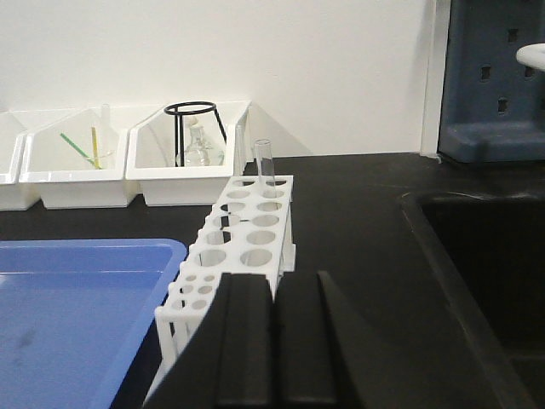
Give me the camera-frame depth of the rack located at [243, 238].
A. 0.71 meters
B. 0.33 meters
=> B
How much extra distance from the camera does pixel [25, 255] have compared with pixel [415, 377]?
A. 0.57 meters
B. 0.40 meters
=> B
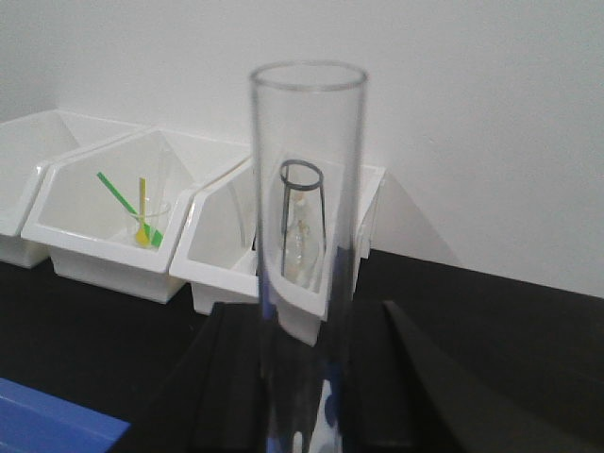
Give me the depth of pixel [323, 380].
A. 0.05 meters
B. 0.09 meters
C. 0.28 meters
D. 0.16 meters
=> B
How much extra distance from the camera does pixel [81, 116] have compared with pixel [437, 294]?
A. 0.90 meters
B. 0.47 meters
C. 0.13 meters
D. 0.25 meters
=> C
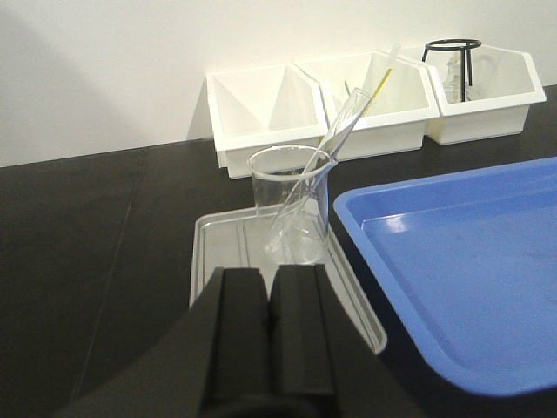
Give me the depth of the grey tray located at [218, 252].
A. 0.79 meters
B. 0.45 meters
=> B
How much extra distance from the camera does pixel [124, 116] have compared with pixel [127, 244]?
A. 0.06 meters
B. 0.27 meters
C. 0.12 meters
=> B
